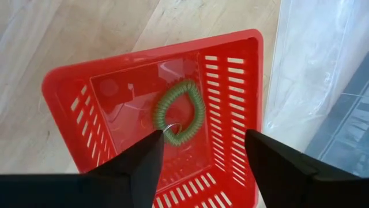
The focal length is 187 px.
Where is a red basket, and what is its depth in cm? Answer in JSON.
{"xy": [231, 86], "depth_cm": 13.7}
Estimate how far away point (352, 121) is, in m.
0.27
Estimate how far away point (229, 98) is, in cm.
14.3
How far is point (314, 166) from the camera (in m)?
0.06
